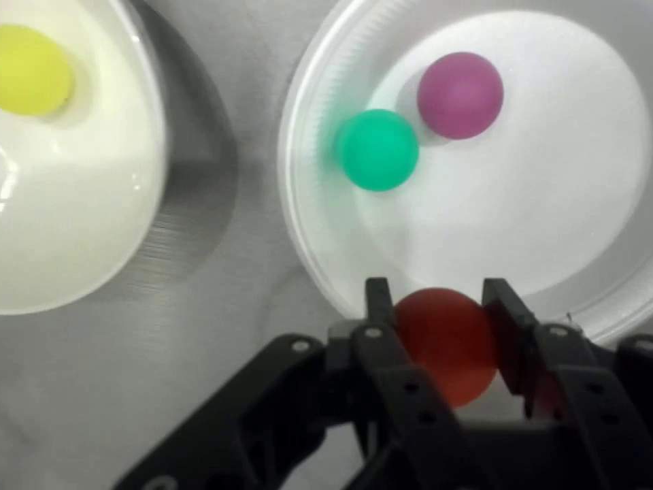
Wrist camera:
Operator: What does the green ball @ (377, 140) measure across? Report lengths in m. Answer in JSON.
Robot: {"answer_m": 0.039}
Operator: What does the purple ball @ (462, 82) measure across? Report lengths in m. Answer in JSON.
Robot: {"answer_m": 0.038}
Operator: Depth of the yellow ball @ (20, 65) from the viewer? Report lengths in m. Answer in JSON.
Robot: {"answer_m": 0.226}
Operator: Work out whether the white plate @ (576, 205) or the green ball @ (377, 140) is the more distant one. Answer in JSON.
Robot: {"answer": "white plate"}
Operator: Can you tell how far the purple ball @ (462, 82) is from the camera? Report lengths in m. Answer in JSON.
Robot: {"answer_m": 0.219}
